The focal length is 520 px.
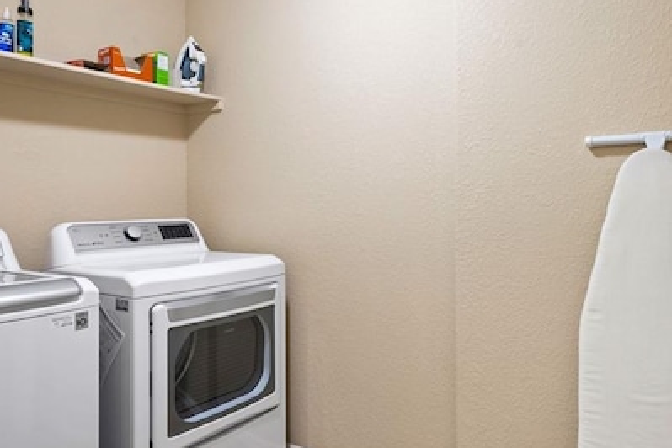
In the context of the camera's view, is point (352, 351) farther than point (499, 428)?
Yes

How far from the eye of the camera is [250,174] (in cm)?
261

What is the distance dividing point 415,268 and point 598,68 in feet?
3.31

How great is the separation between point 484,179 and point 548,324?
1.71 feet

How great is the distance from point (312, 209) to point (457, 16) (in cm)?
105

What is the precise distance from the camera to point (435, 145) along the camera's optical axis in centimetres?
200

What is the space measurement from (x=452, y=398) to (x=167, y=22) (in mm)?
2326

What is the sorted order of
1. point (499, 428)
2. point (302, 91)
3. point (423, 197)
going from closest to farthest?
1. point (499, 428)
2. point (423, 197)
3. point (302, 91)

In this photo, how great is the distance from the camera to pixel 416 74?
205cm

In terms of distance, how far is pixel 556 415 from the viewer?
158cm

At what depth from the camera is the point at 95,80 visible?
91.6 inches

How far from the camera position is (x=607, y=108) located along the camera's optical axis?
1.46m

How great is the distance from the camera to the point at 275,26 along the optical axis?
8.20 feet

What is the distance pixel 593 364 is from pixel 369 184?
3.76 feet

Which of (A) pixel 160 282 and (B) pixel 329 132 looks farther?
(B) pixel 329 132

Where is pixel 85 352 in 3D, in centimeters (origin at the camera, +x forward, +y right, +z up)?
(167, -74, -38)

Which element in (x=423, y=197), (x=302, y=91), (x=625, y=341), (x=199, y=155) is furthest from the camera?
(x=199, y=155)

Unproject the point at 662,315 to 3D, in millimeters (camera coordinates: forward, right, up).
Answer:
(1268, 862, -242)

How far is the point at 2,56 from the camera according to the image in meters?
1.97

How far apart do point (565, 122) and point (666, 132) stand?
11.5 inches

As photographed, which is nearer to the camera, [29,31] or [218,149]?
[29,31]

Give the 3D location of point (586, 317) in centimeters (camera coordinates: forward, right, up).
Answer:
(140, 72, -27)

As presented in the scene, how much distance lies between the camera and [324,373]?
2.38m
